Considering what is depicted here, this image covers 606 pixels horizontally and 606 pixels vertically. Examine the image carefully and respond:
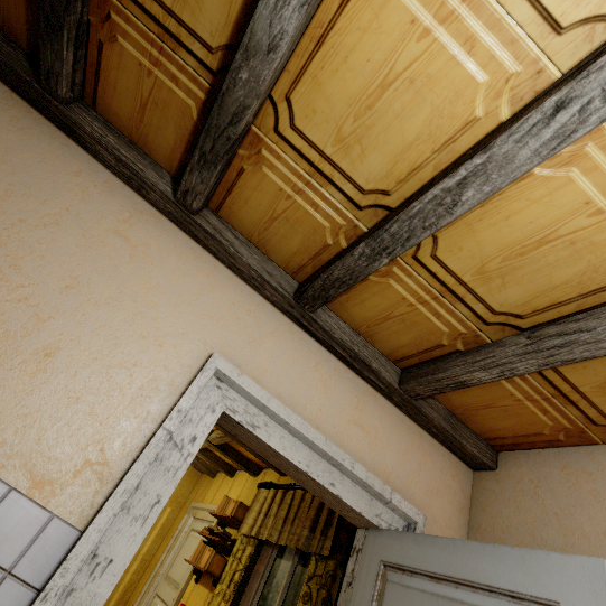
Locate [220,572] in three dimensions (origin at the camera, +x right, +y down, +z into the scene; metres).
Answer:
(-0.92, 2.93, 4.05)

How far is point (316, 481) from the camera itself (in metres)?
1.91

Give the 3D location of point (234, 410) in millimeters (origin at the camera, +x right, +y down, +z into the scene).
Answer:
(-345, 528, 1802)

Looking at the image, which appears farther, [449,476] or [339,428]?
[449,476]

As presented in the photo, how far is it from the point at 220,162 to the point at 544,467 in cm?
247

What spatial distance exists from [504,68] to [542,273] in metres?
0.81

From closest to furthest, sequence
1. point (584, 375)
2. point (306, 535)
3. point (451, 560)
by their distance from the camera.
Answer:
point (451, 560) < point (584, 375) < point (306, 535)

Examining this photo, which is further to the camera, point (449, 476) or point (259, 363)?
point (449, 476)

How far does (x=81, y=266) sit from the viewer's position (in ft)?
5.43

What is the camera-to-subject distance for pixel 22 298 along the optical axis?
1477mm

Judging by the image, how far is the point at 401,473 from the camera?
2223 mm

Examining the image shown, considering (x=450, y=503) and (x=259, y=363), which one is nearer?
(x=259, y=363)

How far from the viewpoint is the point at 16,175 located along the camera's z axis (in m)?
1.64

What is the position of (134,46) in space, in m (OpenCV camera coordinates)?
(-0.74, -1.13, 1.47)

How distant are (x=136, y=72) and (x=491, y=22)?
145cm

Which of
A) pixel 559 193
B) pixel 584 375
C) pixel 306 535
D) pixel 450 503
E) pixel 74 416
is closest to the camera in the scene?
pixel 559 193

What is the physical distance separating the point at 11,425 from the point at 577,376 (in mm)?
2447

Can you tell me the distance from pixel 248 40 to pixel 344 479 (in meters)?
2.06

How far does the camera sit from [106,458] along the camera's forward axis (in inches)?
56.9

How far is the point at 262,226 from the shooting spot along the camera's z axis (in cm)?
193

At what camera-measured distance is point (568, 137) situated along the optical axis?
1050mm

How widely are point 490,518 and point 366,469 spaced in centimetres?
89

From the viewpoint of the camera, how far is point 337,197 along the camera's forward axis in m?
1.62
